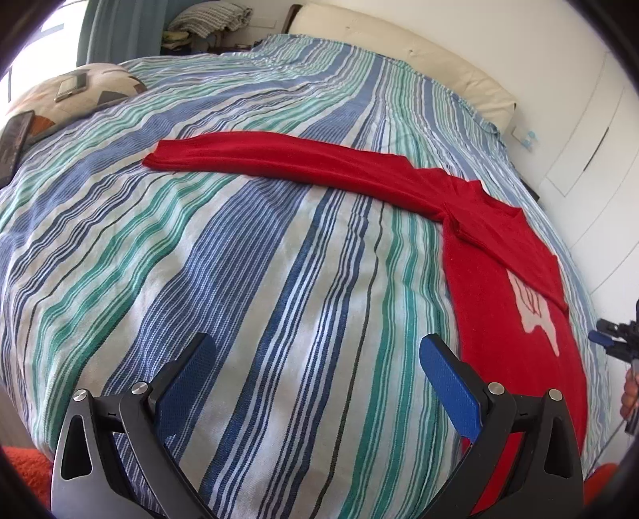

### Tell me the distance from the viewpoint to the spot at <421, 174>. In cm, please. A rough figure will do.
approx. 32 cm

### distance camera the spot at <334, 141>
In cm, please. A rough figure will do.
approx. 30 cm

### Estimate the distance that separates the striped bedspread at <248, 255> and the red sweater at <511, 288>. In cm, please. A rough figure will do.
approx. 29 cm

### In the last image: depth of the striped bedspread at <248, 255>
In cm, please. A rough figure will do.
approx. 15 cm

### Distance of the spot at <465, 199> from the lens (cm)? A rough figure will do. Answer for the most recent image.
approx. 32 cm

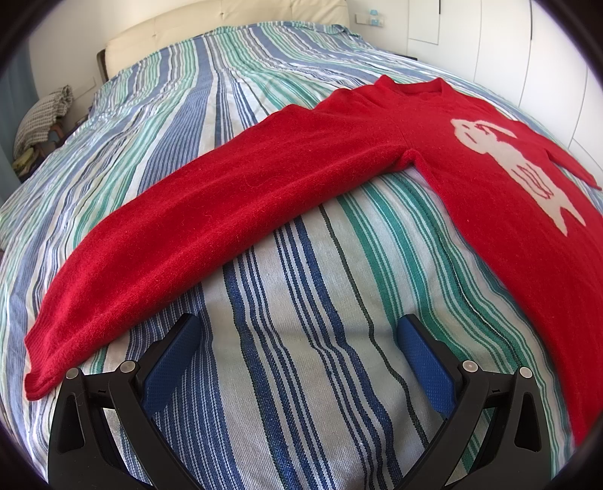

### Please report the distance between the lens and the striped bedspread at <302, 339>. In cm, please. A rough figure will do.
approx. 8 cm

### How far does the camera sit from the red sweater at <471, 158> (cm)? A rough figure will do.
approx. 15 cm

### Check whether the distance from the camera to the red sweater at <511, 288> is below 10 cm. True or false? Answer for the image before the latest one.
false

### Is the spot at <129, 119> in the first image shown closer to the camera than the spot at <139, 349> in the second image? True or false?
false

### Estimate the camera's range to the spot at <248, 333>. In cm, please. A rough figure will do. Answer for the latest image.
approx. 9 cm

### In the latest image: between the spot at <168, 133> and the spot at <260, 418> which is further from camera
the spot at <168, 133>

